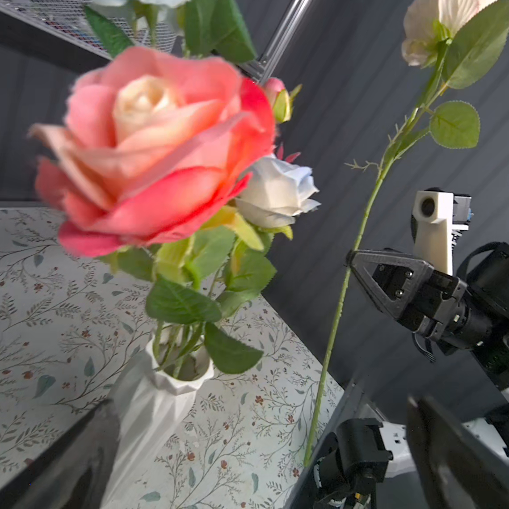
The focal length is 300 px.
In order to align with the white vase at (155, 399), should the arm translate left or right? Left, that's it.
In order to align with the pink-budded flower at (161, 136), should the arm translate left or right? Left, that's it.
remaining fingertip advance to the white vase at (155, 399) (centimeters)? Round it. 13 centimeters more.
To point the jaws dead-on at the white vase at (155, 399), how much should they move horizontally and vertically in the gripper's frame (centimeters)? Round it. To center the white vase at (155, 399) on the tool axis, the gripper moves 10 centimeters left and 16 centimeters down.
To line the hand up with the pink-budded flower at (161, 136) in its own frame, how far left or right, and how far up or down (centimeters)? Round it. Move the gripper 3 centimeters left and 8 centimeters up.
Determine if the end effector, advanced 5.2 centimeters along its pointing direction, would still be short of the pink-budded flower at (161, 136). No
